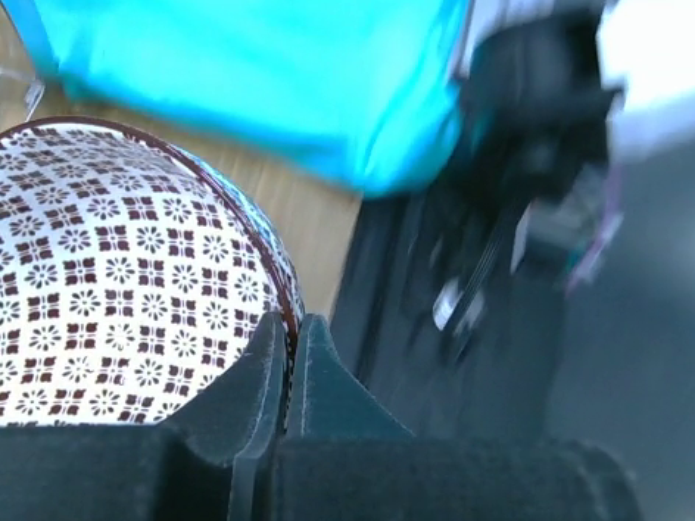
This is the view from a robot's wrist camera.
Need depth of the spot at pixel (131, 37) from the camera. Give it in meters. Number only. 0.340
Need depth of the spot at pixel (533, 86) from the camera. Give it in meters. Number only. 0.283
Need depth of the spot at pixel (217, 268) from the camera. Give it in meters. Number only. 0.172
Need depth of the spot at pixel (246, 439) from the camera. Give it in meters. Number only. 0.073
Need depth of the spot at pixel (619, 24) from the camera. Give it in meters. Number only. 0.276
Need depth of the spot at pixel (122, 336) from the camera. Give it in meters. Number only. 0.179
